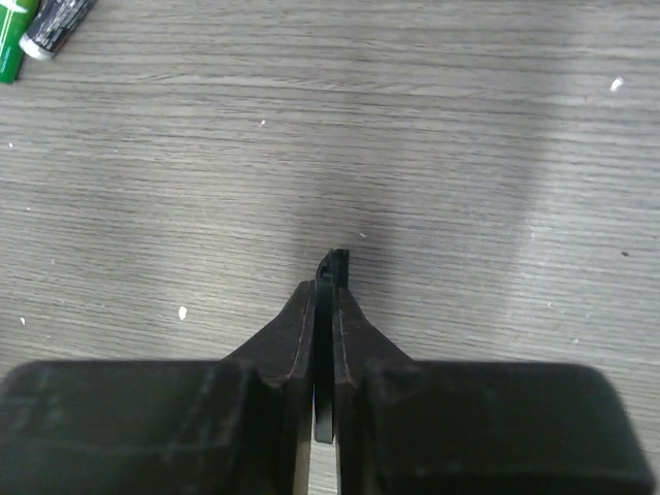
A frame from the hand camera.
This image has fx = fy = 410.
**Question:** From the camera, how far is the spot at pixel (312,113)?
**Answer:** Depth: 139 mm.

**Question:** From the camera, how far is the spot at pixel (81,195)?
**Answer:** Depth: 161 mm.

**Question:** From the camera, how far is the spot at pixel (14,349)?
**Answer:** Depth: 186 mm.

